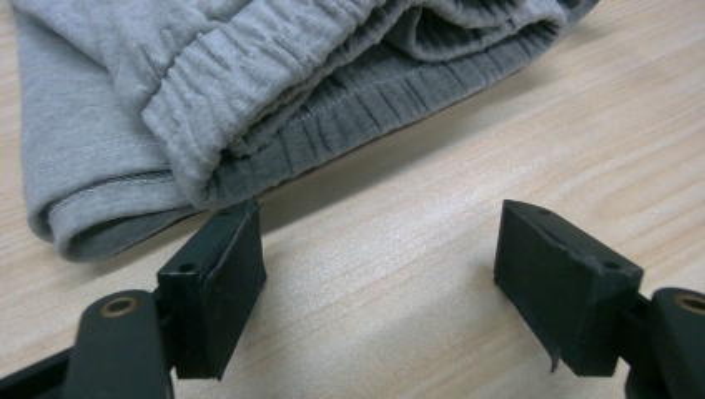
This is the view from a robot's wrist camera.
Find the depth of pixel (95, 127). 12.0 cm.
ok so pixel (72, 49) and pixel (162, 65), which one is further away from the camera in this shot Pixel (72, 49).
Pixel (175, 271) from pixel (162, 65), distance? 7.4 cm.
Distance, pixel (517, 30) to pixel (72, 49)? 17.8 cm.
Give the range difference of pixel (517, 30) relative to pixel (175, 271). 7.9 cm.
